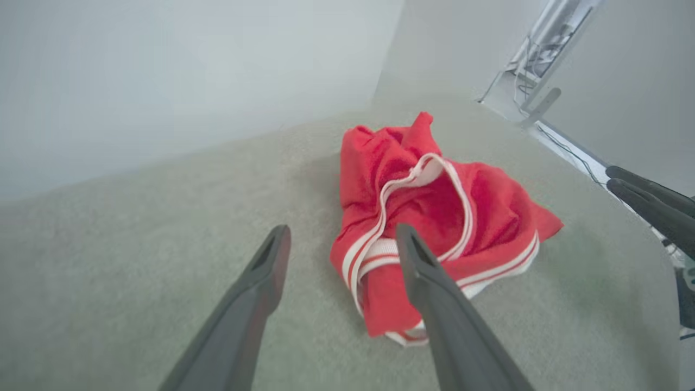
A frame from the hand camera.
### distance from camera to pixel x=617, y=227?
0.383m

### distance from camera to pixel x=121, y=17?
0.253m

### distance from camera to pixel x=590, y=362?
0.220m

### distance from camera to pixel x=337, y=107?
0.531m

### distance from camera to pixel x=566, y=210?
0.372m

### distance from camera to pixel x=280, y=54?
0.384m

